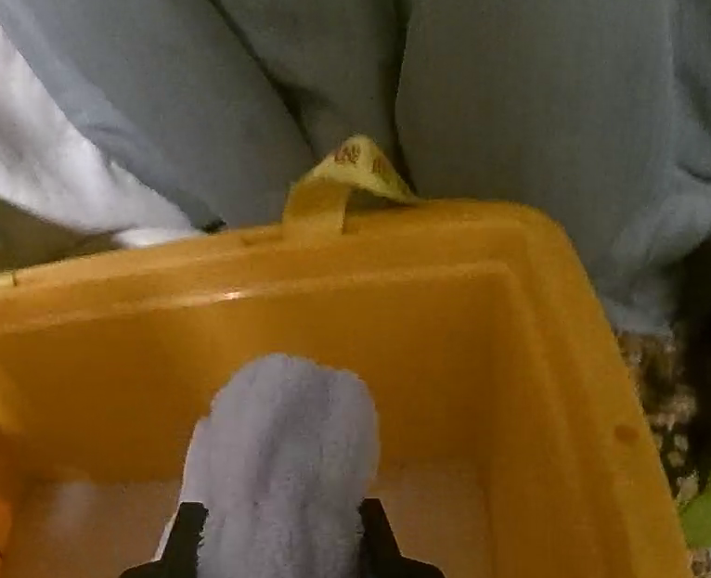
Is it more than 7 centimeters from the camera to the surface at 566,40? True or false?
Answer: true
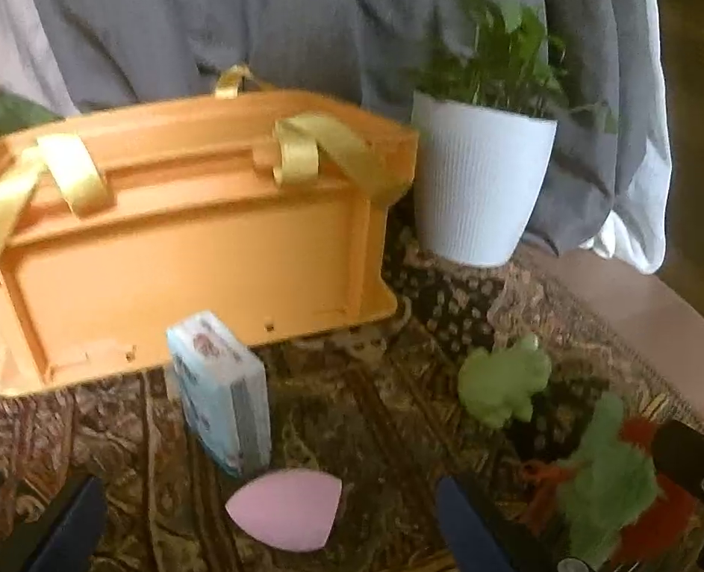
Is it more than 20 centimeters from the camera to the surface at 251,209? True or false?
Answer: true
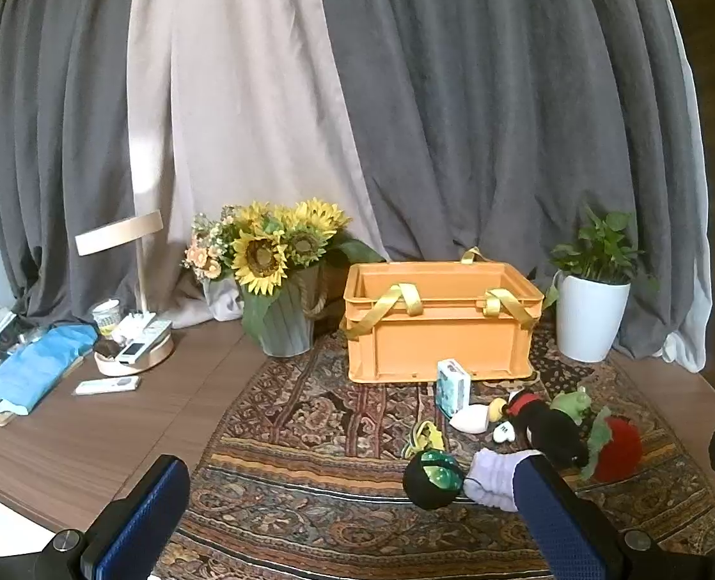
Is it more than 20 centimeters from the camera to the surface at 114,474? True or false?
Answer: true
